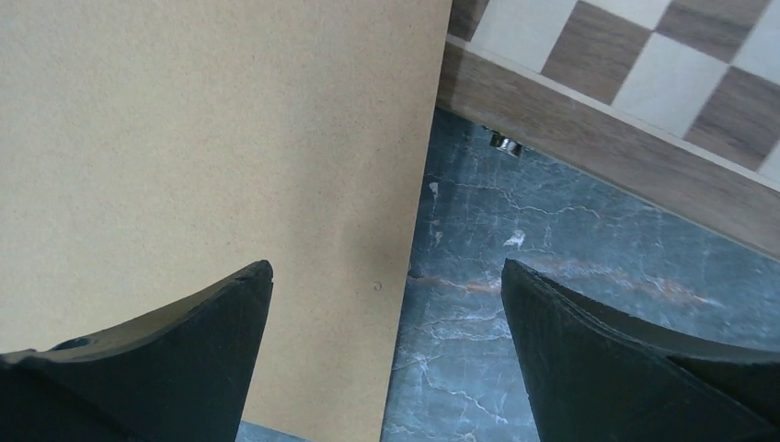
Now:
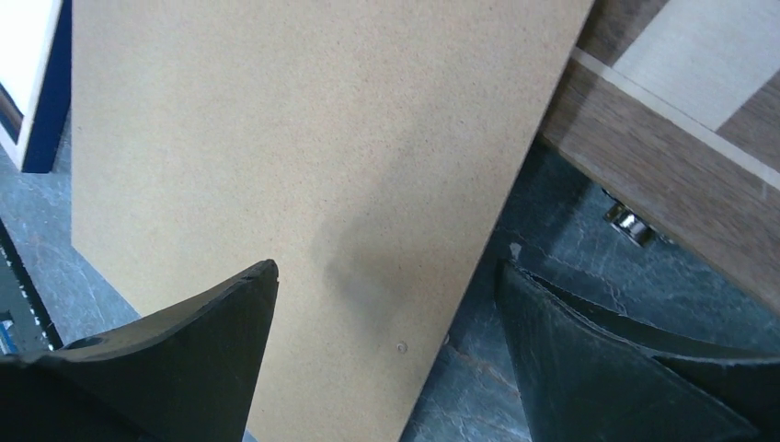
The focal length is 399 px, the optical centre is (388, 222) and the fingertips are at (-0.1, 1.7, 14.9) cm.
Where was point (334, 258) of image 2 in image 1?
[298, 238]
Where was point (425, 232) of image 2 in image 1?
[372, 191]
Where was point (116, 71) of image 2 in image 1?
out of view
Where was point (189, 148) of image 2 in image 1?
[104, 186]
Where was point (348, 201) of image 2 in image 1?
[298, 187]
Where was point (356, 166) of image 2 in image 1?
[298, 156]
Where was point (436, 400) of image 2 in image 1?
[408, 320]
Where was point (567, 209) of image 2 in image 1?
[462, 147]
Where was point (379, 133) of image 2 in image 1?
[313, 125]
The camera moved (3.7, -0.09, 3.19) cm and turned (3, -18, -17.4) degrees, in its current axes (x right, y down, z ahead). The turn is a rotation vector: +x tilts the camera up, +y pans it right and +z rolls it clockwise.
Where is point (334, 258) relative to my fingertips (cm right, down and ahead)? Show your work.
In image 1: (298, 238)
Lens distortion: small
With the camera's turn undone = (298, 238) rotated by (-3, 18, 17.4) degrees = (419, 250)
Parallax in x = 419 - 334 = 85 px
Pixels from centre = 419 - 388 = 31 px
Depth = (focal length * move right - pixels from centre * move ahead) / parallax = (399 * 3.7 - 31 * 3.19) / 85 = (1476.3 - 98.89) / 85 = 1377.41 / 85 = 16.2 cm
Right of the camera = (x - centre x) * depth / focal length = (334 - 388) * 16.2 / 399 = -2.2 cm
Down from the camera = (y - centre y) * depth / focal length = (258 - 222) * 16.2 / 399 = 1.5 cm
From the fingertips = (right, down, depth) - fingertips = (-2.2, 1.5, 16.2) - (-0.1, 1.7, 14.9) = (-2.1, -0.2, 1.3) cm
Between the fingers? maybe
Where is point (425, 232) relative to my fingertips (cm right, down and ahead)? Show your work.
In image 1: (372, 191)
Lens distortion: small
With the camera's turn undone = (372, 191) rotated by (-3, 18, 17.4) degrees = (505, 227)
Parallax in x = 505 - 425 = 80 px
Pixels from centre = 505 - 388 = 117 px
Depth = (focal length * move right - pixels from centre * move ahead) / parallax = (399 * 3.7 - 117 * 3.19) / 80 = (1476.3 - 373.23) / 80 = 1103.07 / 80 = 13.8 cm
Right of the camera = (x - centre x) * depth / focal length = (425 - 388) * 13.8 / 399 = 1.3 cm
Down from the camera = (y - centre y) * depth / focal length = (232 - 222) * 13.8 / 399 = 0.3 cm
From the fingertips = (right, down, depth) - fingertips = (1.3, 0.3, 13.8) - (-0.1, 1.7, 14.9) = (1.4, -1.4, -1.1) cm
Between the fingers? maybe
